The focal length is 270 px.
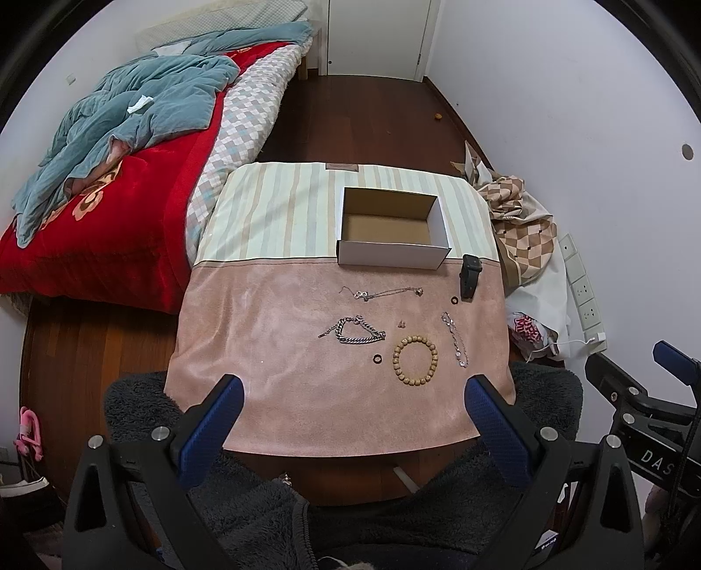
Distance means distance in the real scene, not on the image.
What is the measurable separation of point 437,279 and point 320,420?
0.31m

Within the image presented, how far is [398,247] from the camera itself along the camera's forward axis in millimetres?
409

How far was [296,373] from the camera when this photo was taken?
382 mm

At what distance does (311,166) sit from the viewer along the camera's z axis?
560mm

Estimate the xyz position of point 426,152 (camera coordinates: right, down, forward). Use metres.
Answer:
(0.417, -0.822, 1.324)

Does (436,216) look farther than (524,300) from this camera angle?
No

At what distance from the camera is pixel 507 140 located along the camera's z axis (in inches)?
39.94

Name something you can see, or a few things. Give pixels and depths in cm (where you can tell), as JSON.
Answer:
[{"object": "open cardboard box", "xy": [350, 250], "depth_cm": 42.0}, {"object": "black smartwatch", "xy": [470, 272], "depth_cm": 42.3}, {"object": "heavy silver chain bracelet", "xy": [357, 330]}, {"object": "wooden bead bracelet", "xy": [415, 360]}, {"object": "small dark ring", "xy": [375, 359]}, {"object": "pink cloth", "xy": [280, 350], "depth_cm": 39.3}]

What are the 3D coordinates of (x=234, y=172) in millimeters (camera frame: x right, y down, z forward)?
(-281, -298, 547)

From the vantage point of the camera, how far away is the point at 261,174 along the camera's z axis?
0.54m

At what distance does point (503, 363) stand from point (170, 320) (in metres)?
1.04

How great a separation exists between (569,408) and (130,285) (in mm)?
980

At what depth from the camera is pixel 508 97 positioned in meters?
0.89

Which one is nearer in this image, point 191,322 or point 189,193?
point 191,322

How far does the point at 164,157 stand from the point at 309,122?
1.16m

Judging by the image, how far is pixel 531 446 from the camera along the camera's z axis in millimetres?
61

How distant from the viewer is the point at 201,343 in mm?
379

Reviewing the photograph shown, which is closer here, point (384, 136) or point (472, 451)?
point (472, 451)
